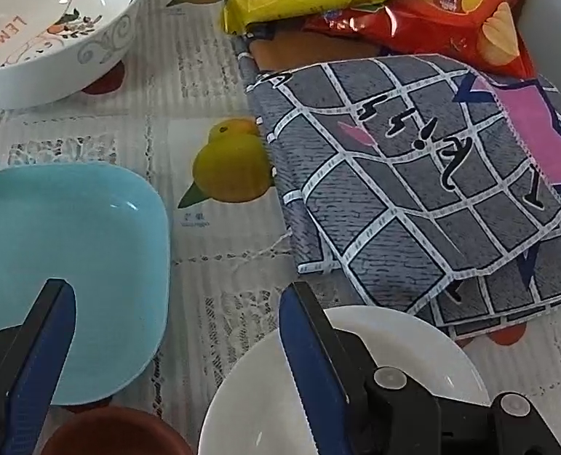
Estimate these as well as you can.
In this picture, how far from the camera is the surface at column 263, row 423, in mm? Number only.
178

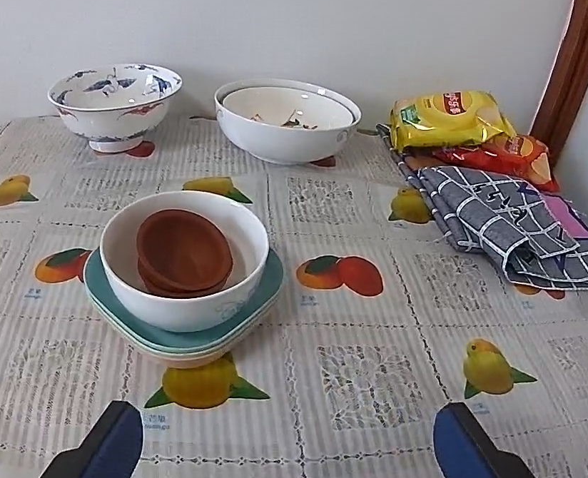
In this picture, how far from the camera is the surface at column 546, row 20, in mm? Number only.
642

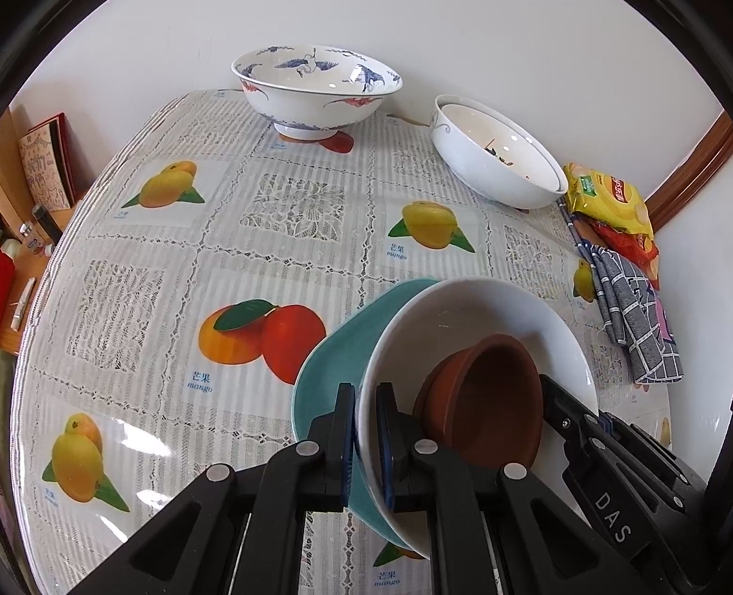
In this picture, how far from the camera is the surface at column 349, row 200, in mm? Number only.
245

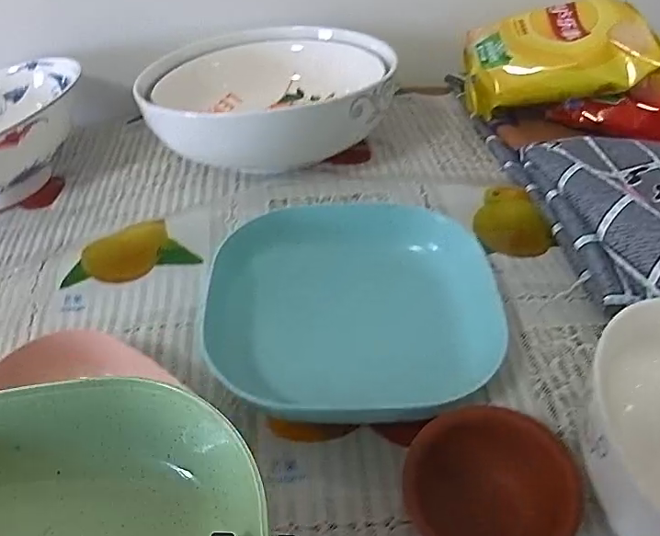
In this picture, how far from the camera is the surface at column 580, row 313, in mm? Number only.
298

